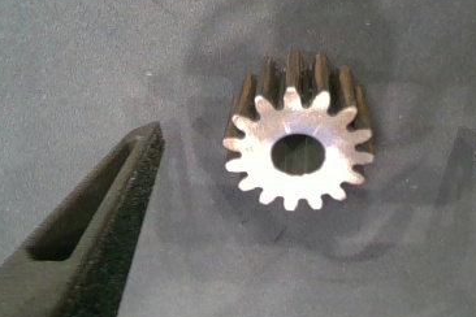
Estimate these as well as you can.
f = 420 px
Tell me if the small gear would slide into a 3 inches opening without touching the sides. yep
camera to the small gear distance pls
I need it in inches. 4.8 inches, roughly.
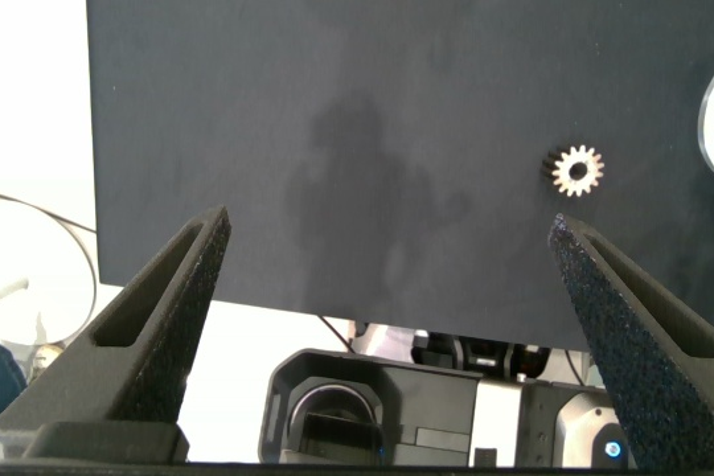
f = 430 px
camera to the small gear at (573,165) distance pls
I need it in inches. 14.2 inches, roughly.
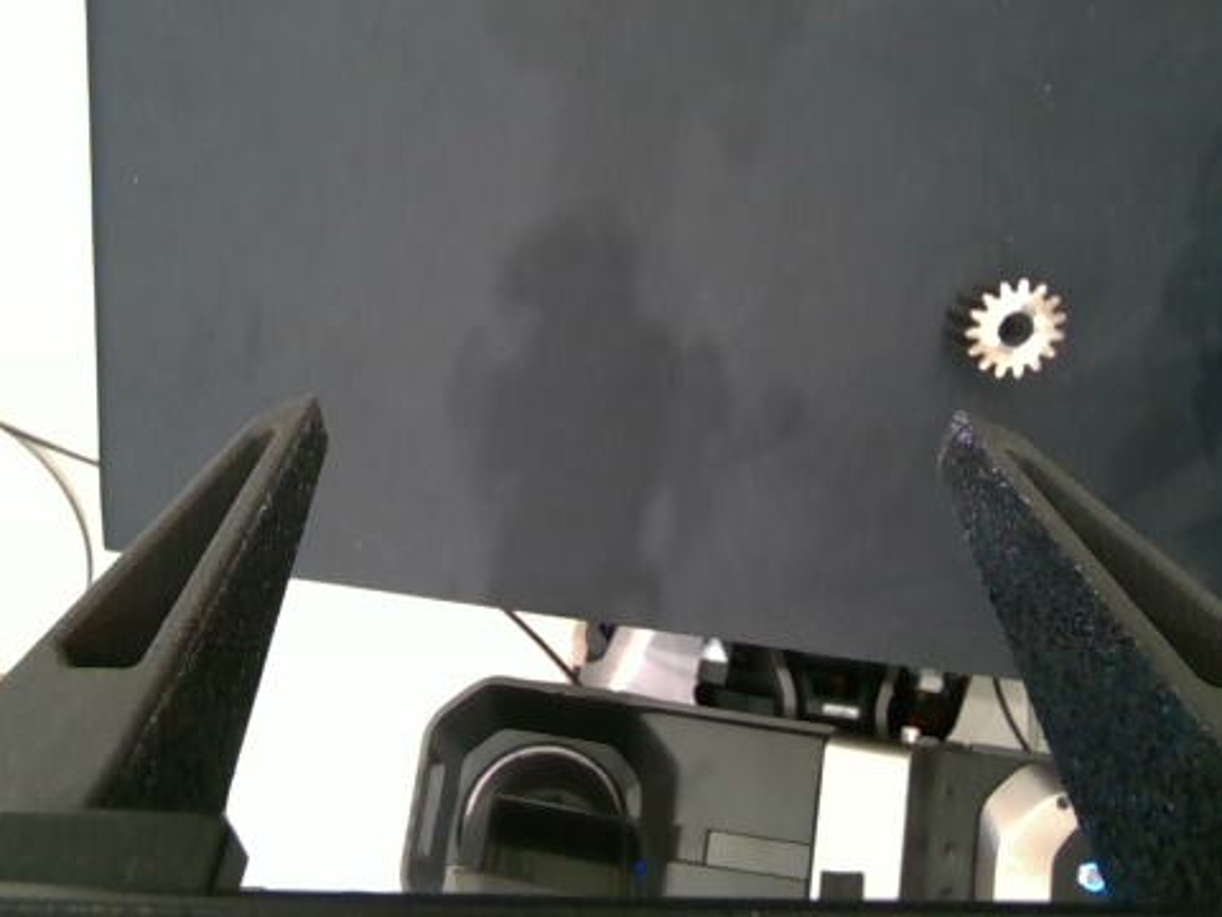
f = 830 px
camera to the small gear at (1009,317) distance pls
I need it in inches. 14.0 inches, roughly.
